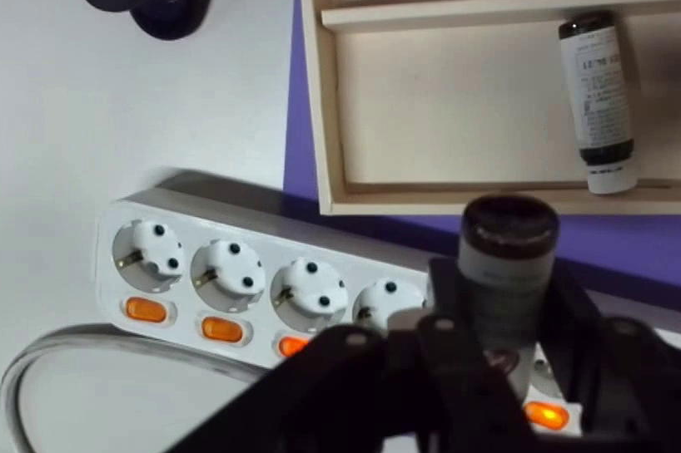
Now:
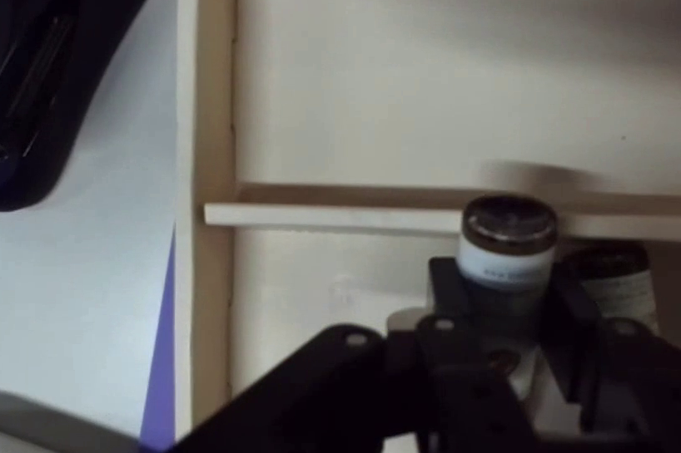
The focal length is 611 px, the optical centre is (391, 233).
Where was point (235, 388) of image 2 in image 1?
[345, 145]
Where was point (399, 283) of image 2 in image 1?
[450, 60]
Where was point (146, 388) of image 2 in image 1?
[283, 154]
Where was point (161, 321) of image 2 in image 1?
[289, 106]
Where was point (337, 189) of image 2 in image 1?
out of view
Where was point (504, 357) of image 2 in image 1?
on the gripper
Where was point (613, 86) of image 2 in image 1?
out of view
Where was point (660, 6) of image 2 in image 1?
out of view
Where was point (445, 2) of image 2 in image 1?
out of view
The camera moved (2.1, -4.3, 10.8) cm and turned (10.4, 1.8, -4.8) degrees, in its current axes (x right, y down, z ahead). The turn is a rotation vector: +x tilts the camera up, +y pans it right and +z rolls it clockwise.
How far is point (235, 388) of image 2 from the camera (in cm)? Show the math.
Match in image 1: (345, 145)
Lens distortion: small
With the camera's turn undone = (345, 145) rotated by (-10.4, -1.8, 4.8) degrees = (329, 252)
Disparity in y = 252 − 388 = -136 px
Pixels from centre = 252 − 233 = 19 px
Depth = (focal length × move down − pixels from centre × move ahead) ÷ disparity = (611 × (-4.3) − 19 × 10.8) ÷ (-136) = (-2627.3 − 205.2) ÷ (-136) = -2832.5 ÷ (-136) = 20.8 cm
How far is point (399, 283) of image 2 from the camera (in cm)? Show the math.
Match in image 1: (450, 60)
Lens distortion: small
With the camera's turn undone = (450, 60) rotated by (-10.4, -1.8, 4.8) degrees = (438, 180)
Disparity in y = 180 − 283 = -103 px
Pixels from centre = 180 − 233 = -53 px
Depth = (focal length × move down − pixels from centre × move ahead) ÷ disparity = (611 × (-4.3) − (-53) × 10.8) ÷ (-103) = (-2627.3 − (-572.4)) ÷ (-103) = -2054.9 ÷ (-103) = 20.0 cm
